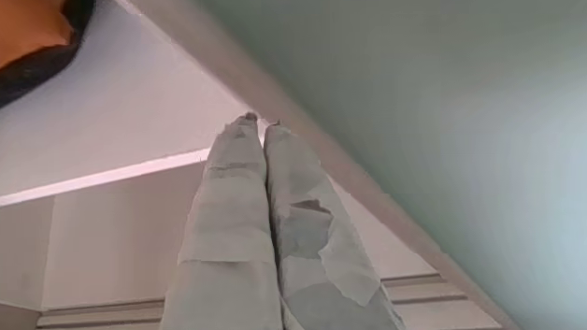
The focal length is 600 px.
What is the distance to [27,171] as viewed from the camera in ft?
1.54

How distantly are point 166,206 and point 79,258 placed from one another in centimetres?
20.4

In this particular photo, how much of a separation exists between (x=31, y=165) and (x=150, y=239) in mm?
502

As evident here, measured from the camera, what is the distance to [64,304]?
1.00 meters

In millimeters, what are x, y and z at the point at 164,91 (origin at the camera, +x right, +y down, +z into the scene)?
(-95, -54, 433)

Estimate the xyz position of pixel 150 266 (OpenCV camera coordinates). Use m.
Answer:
(-0.229, 0.163, 0.940)

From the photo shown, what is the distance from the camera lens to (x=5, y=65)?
1.344 feet

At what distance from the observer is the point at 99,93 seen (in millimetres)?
463

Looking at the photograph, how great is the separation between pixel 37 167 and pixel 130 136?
0.10m

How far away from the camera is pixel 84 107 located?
46.3 centimetres

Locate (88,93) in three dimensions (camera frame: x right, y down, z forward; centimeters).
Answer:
(-16.5, -5.8, 46.8)

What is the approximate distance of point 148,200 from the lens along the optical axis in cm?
98.1

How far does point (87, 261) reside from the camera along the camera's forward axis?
1.01 metres

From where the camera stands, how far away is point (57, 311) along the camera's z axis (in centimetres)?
101.4

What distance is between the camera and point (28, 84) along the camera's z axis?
1.430ft

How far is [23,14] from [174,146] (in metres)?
0.14
